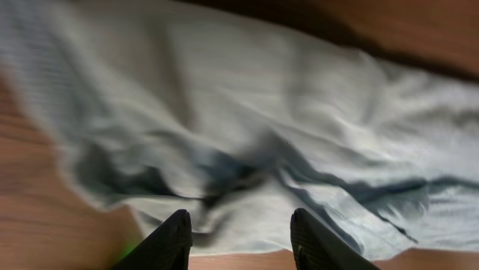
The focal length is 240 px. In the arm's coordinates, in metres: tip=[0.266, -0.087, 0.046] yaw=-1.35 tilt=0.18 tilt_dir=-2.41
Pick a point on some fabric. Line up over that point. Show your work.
Fabric: at (215, 116)
Where the gripper would land: (231, 138)
Gap right in the image ≈ -0.009 m
Gap up in the image ≈ 0.015 m
Image right, in the arm's axes = (cos(yaw), sin(yaw)) = (cos(-1.35), sin(-1.35)) = (0.219, -0.976)
Image up, in the arm's axes = (-sin(yaw), cos(yaw)) = (0.976, 0.219)
Move = gap right × image right + gap up × image up = -0.009 × (0.219, -0.976) + 0.015 × (0.976, 0.219) = (0.013, 0.012) m
New position = tip + move = (0.266, -0.087) + (0.013, 0.012) = (0.279, -0.075) m
Length of the move = √(0.013² + 0.012²) = 0.018 m
Lined up before the move (within 0.02 m)? 0.018 < 0.02, so yes
